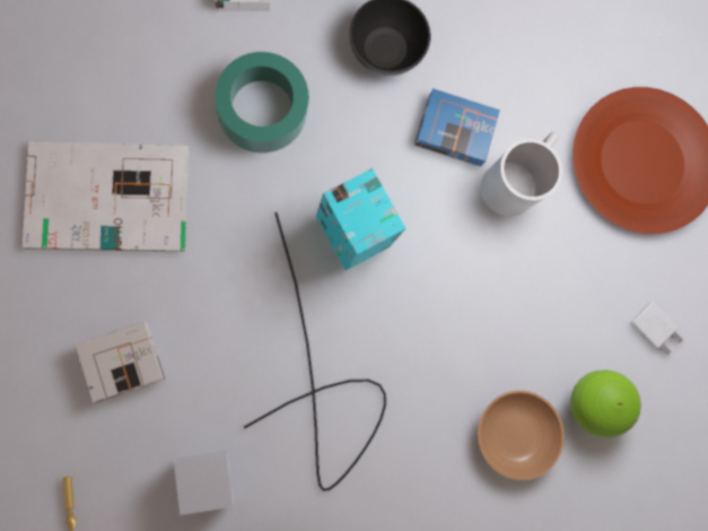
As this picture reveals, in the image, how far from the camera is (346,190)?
36.05 inches

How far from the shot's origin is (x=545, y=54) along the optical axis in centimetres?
109.7

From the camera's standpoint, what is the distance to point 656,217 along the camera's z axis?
106.7cm

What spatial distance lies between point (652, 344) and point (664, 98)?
0.319 m

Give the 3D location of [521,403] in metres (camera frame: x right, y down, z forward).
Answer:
(0.203, 0.168, 1.012)

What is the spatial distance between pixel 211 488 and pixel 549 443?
0.405 metres

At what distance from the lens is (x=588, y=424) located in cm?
97.2

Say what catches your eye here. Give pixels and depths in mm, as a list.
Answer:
- box (359, 219): 912 mm
- plate (646, 159): 1085 mm

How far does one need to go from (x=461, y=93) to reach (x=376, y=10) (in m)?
0.151

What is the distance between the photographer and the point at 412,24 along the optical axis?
1.060m

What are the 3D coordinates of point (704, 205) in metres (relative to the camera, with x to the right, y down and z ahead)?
(0.446, -0.077, 1.072)

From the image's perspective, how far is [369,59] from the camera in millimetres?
1064

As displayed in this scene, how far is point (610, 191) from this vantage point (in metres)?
1.070

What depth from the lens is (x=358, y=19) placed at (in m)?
1.044

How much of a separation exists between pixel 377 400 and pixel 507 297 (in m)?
0.208

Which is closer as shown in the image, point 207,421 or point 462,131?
point 207,421
